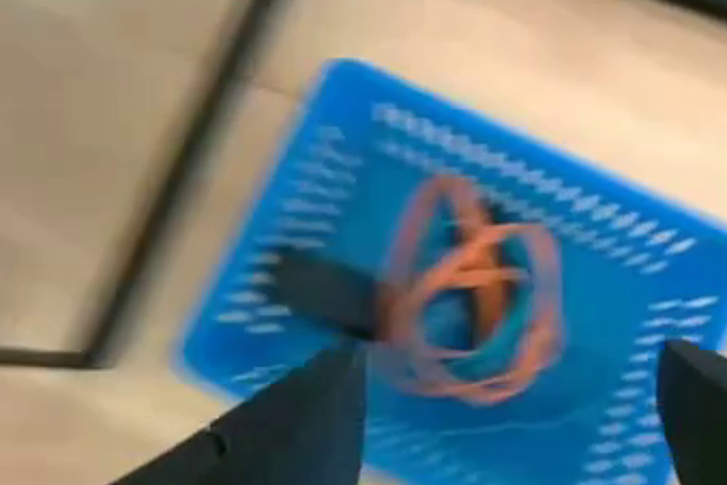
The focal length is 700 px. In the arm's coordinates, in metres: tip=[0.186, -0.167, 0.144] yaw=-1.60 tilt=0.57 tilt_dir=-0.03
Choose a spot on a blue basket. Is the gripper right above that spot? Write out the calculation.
Blue basket: pixel (547, 462)
Going straight down, the gripper lands at: (485, 388)
Offset right in the picture: about 0.023 m
Offset up in the picture: about -0.026 m
Picture right, in the arm's axes = (cos(yaw), sin(yaw)) = (cos(-1.60), sin(-1.60)) = (-0.029, -1.000)
Picture up, in the arm's axes = (-sin(yaw), cos(yaw)) = (1.000, -0.029)
Move = offset right * picture right + offset up * picture up = 0.023 * (-0.029, -1.000) + (-0.026) * (1.000, -0.029) = (-0.027, -0.022) m
Goal = tip + move = (0.186, -0.167) + (-0.027, -0.022) = (0.159, -0.189) m
Length of the move = sqrt((-0.027)^2 + (-0.022)^2) = 0.035 m
Lined up (within 0.02 m)? 0.035 >= 0.02, so no
